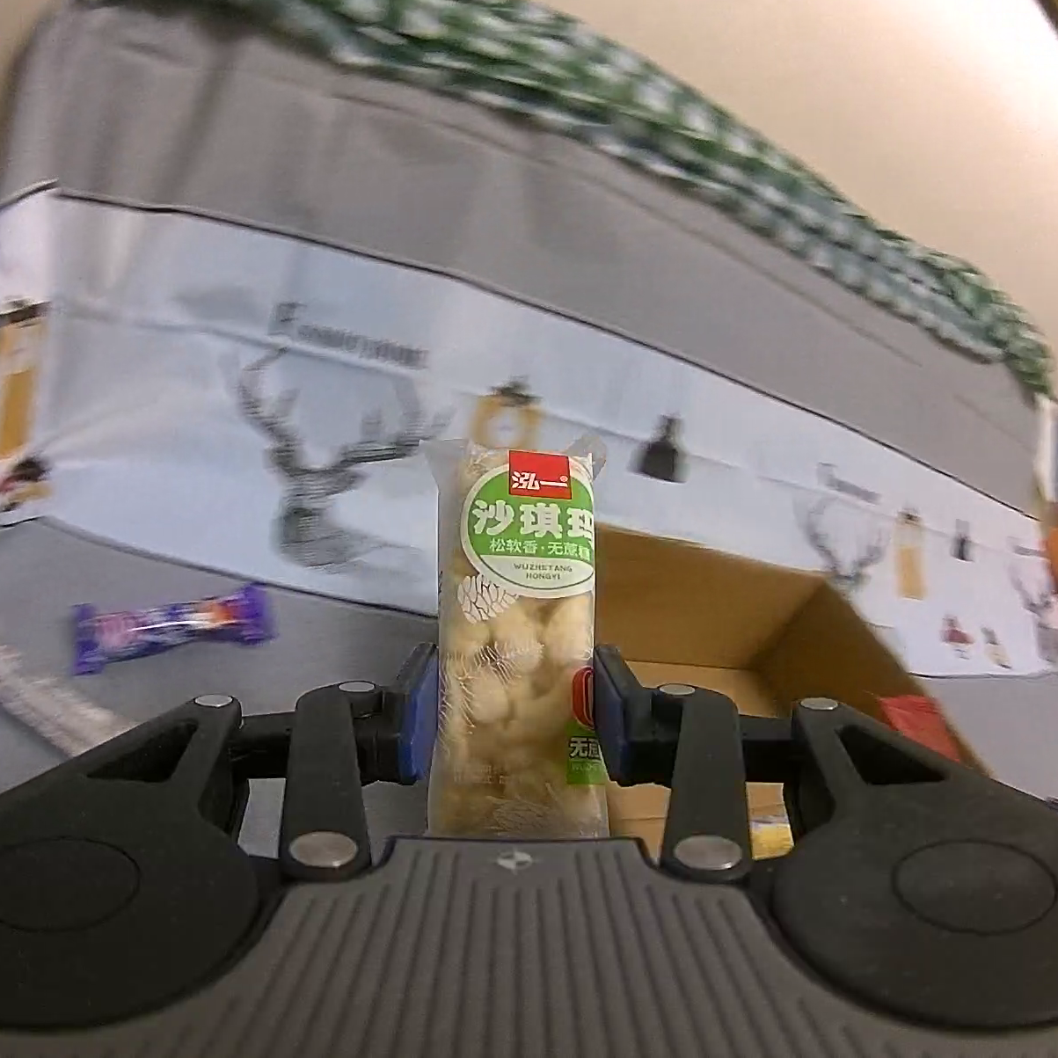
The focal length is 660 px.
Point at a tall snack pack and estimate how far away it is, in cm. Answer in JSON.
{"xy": [515, 766], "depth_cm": 13.7}
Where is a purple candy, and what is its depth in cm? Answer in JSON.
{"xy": [241, 619], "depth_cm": 35.0}
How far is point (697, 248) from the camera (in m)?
0.61
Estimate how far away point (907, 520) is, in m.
0.80
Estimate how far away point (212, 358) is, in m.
0.47
